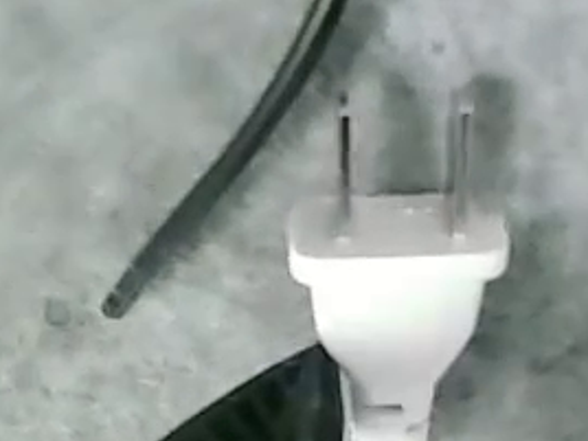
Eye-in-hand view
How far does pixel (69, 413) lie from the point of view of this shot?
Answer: Around 0.148 metres.
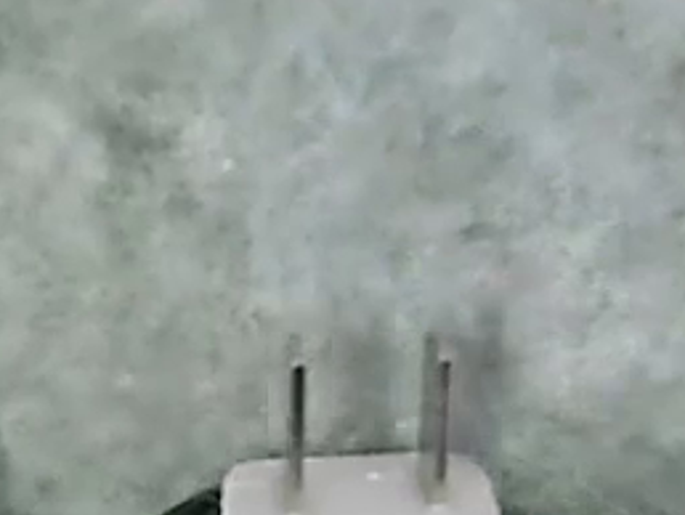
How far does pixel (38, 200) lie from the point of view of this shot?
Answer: Around 0.108 metres.
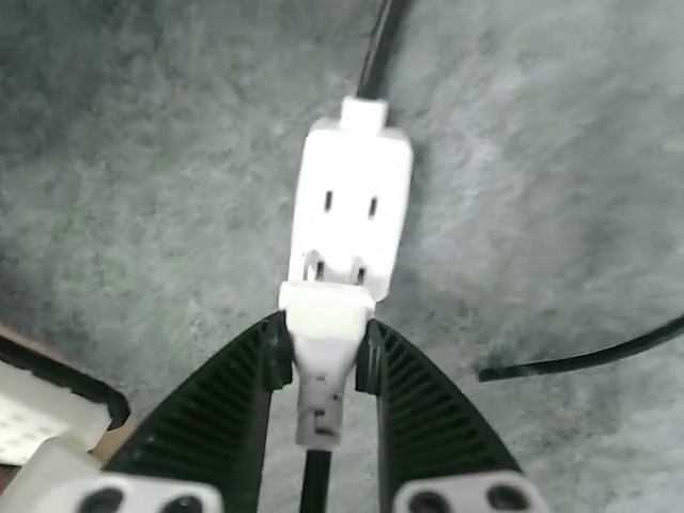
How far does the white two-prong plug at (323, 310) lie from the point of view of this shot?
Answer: Around 0.123 metres.
